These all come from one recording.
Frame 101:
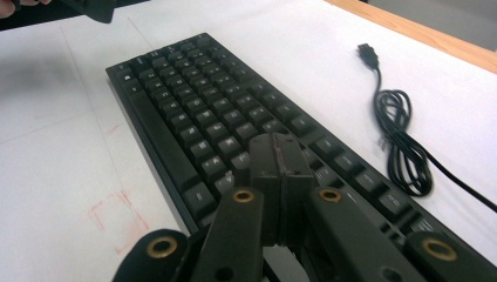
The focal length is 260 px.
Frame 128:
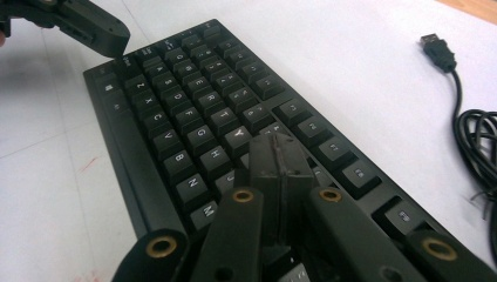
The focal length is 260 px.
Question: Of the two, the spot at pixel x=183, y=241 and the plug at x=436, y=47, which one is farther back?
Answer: The plug at x=436, y=47

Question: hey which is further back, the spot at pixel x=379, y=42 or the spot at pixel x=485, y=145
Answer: The spot at pixel x=379, y=42

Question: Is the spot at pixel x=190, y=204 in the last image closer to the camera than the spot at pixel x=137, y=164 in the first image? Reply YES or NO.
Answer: YES

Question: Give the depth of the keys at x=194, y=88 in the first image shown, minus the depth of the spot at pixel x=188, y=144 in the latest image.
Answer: 8.9 centimeters

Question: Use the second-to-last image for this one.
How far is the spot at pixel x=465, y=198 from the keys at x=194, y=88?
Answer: Around 23.7 centimeters

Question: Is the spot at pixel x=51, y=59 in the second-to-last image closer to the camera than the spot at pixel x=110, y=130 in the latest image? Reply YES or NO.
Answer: NO

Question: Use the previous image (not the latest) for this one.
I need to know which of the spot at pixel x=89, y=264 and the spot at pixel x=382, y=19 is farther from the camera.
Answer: The spot at pixel x=382, y=19

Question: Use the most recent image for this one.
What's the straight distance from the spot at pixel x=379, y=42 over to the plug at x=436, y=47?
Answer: Around 4.5 centimeters

